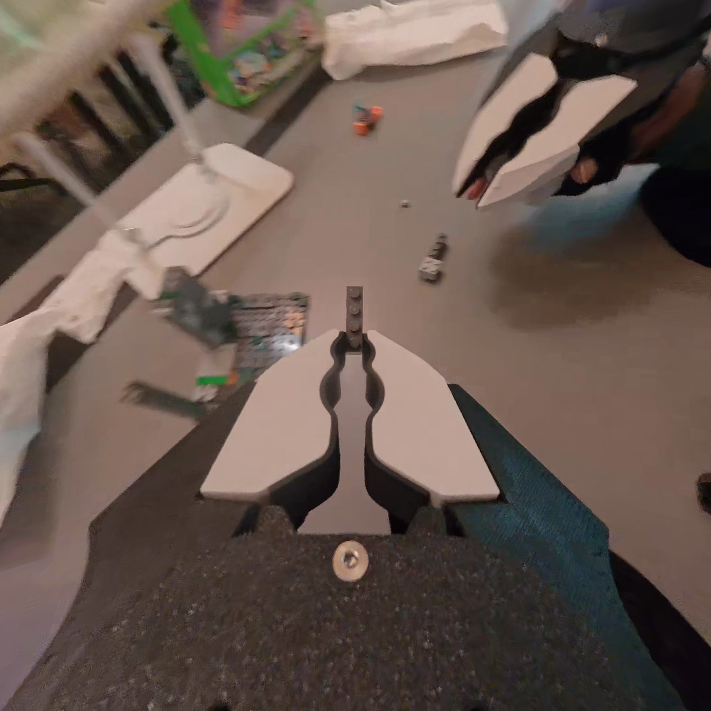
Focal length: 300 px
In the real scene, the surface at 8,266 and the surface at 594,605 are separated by 239.2 centimeters, point to point.
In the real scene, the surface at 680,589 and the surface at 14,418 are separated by 51.1 centimeters, point to point.
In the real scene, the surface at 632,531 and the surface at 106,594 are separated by 27.1 centimeters, point to point.
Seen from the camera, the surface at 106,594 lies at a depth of 4.7 centimeters.
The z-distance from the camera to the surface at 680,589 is 17.7 centimeters.
